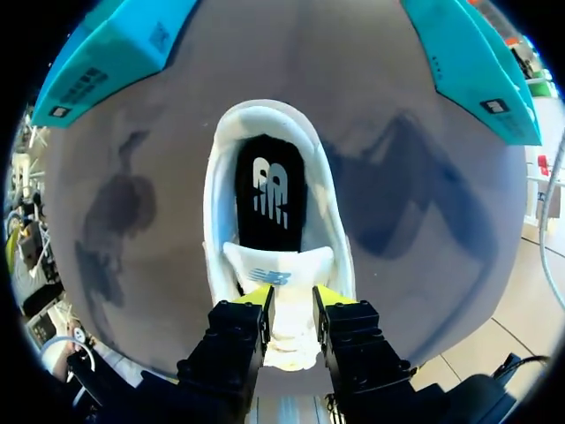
Operator: Measure how far the shoe tongue at pixel (277, 268) and the black insole at pixel (268, 200) are from each other.
Robot: Around 70 millimeters.
Operator: From this vantage point, how far off is the black insole at pixel (268, 200)?
Robot: Around 154 millimeters.
Operator: Say the depth of the shoe tongue at pixel (277, 268).
Robot: Around 101 millimeters.
Operator: does the point at (388, 292) exceed 500 millimeters in distance from the camera
True or false?
Robot: False.
Operator: In three-dimensional space, how far apart are the point at (161, 283) and the point at (332, 222)?
Robot: Around 252 millimeters.
Operator: camera distance: the point at (267, 115) less than the point at (304, 230)? True or false?
Robot: True.
